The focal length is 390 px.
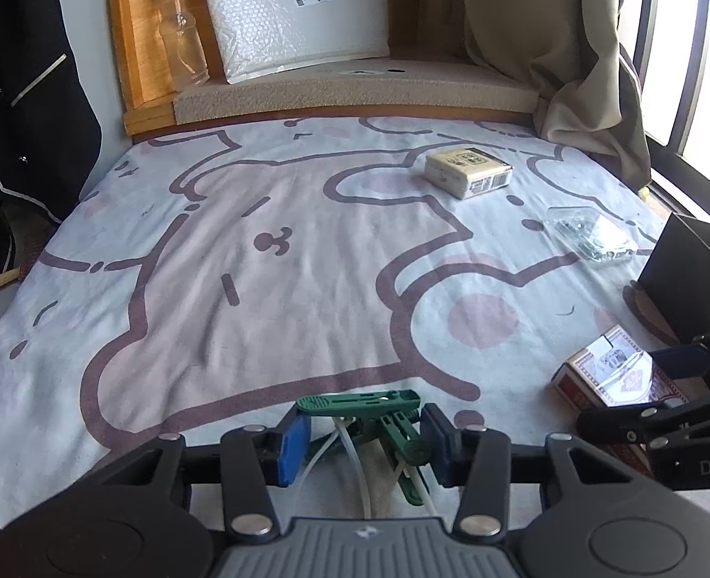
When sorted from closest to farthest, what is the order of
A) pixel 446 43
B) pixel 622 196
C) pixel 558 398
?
pixel 558 398 < pixel 622 196 < pixel 446 43

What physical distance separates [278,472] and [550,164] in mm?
486

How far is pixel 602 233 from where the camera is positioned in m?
0.287

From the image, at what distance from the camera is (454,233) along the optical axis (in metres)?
0.289

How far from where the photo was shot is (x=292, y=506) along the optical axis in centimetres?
14.0

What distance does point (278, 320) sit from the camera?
0.718ft

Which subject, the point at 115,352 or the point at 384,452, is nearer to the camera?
the point at 384,452

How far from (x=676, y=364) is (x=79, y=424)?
333 mm

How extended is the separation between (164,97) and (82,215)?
271mm

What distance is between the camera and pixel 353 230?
290mm

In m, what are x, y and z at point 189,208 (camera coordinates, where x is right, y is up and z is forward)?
(-0.149, 0.074, 0.322)

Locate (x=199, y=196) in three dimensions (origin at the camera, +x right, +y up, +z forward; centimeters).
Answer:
(-14.7, 8.9, 34.0)

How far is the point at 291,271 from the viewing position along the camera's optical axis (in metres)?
0.252

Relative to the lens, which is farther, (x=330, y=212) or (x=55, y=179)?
(x=55, y=179)

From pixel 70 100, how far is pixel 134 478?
0.576 m

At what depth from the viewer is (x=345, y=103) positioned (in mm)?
506

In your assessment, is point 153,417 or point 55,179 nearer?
point 153,417

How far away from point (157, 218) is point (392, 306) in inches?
9.05

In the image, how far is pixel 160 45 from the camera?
451 millimetres

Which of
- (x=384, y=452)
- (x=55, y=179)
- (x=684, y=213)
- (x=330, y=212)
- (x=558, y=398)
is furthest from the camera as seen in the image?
(x=684, y=213)

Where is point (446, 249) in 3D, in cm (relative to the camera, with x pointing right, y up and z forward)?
(6.6, 2.9, 27.2)

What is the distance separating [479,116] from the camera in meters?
0.545

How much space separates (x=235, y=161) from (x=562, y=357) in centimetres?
37.4
